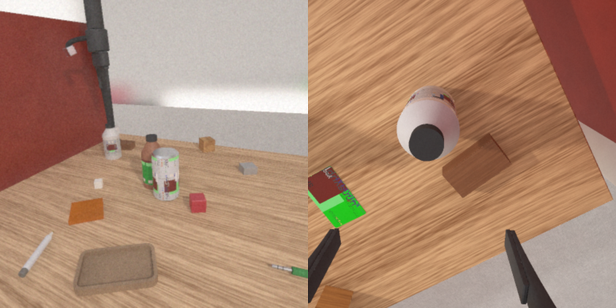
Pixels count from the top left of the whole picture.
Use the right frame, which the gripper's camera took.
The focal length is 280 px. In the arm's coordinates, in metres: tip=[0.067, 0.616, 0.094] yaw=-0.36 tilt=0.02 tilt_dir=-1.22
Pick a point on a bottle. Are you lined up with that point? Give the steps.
Bottle: at (428, 123)
Where the gripper would land: (431, 145)
Error right in the image ≈ -0.003 m
Error up in the image ≈ 0.016 m
Image right, in the arm's axes = (cos(yaw), sin(yaw)) = (cos(-0.36), sin(-0.36)) = (0.936, -0.352)
Image up, in the arm's axes = (-sin(yaw), cos(yaw)) = (0.352, 0.936)
Move = error right × image right + error up × image up = -0.003 × (0.936, -0.352) + 0.016 × (0.352, 0.936) = (0.003, 0.016) m
New position = tip + move = (0.067, 0.616) + (0.003, 0.016) = (0.070, 0.632) m
Distance to move = √(0.003² + 0.016²) = 0.016 m
Lined up (within 0.02 m)? 0.016 < 0.02, so yes
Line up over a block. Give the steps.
Block: at (475, 165)
Where the gripper would land: (431, 145)
Error right in the image ≈ 0.051 m
Error up in the image ≈ -0.063 m
Image right, in the arm's axes = (cos(yaw), sin(yaw)) = (cos(-0.36), sin(-0.36)) = (0.936, -0.352)
Image up, in the arm's axes = (-sin(yaw), cos(yaw)) = (0.352, 0.936)
Move = error right × image right + error up × image up = 0.051 × (0.936, -0.352) + (-0.063) × (0.352, 0.936) = (0.026, -0.077) m
New position = tip + move = (0.067, 0.616) + (0.026, -0.077) = (0.093, 0.539) m
Distance to move = √(0.026² + (-0.077)²) = 0.081 m
Already lined up (within 0.02 m)? 0.081 ≥ 0.02, so no
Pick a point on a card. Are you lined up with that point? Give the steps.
Card: at (332, 197)
Where the gripper would land: (431, 145)
Error right in the image ≈ -0.143 m
Error up in the image ≈ -0.124 m
Image right, in the arm's axes = (cos(yaw), sin(yaw)) = (cos(-0.36), sin(-0.36)) = (0.936, -0.352)
Image up, in the arm's axes = (-sin(yaw), cos(yaw)) = (0.352, 0.936)
Move = error right × image right + error up × image up = -0.143 × (0.936, -0.352) + (-0.124) × (0.352, 0.936) = (-0.177, -0.066) m
New position = tip + move = (0.067, 0.616) + (-0.177, -0.066) = (-0.110, 0.550) m
Distance to move = √((-0.177)² + (-0.066)²) = 0.189 m
Lined up (within 0.02 m)? 0.189 ≥ 0.02, so no
